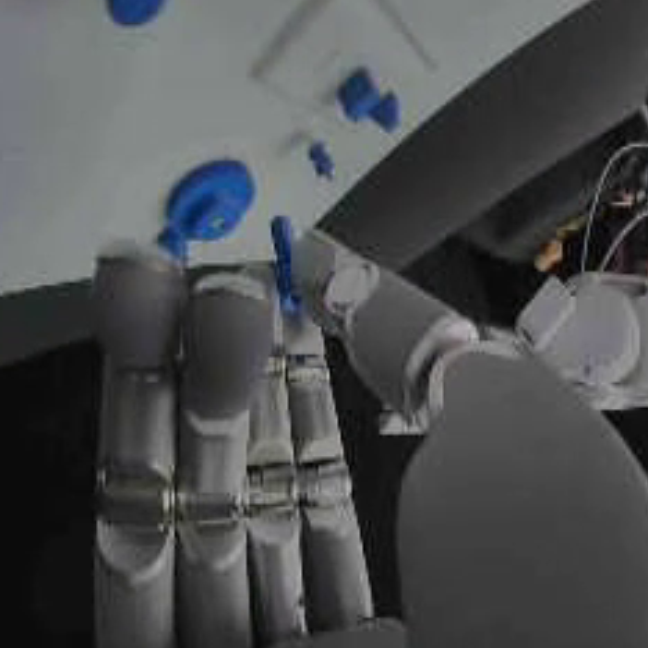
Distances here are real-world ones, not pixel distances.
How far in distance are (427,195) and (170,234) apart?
1.177ft

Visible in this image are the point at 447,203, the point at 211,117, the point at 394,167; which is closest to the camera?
the point at 211,117

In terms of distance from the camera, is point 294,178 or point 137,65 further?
point 294,178

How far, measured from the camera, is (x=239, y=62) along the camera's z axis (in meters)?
0.175

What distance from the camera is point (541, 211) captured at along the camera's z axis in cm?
125.9

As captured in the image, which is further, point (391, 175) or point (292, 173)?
point (391, 175)

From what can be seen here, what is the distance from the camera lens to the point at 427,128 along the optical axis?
33.6cm

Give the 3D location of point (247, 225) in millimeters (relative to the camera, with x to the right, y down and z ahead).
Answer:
(-68, -71, 328)

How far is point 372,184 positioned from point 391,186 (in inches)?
1.57

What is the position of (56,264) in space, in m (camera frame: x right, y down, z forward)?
(-0.178, -0.038, 0.216)

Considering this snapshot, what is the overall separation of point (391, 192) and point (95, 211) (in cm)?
32.8

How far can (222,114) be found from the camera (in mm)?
201

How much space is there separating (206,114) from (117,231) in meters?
0.092

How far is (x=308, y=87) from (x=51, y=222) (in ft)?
0.536

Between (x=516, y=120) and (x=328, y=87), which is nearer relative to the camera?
(x=328, y=87)

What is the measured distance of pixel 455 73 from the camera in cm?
25.8

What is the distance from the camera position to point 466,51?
0.776ft

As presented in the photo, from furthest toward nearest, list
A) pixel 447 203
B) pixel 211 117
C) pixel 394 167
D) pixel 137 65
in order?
pixel 447 203, pixel 394 167, pixel 211 117, pixel 137 65

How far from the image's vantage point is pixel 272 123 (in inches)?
9.04

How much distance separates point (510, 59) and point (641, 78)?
11.54 inches

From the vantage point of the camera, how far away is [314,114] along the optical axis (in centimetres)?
24.0

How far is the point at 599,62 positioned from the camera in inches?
12.00

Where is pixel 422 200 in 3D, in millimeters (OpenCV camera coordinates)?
(136, -143, 510)
